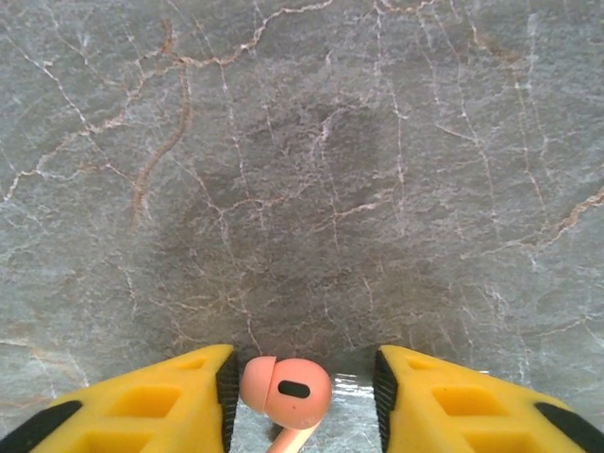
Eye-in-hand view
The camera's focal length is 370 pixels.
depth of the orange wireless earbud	8.1 cm
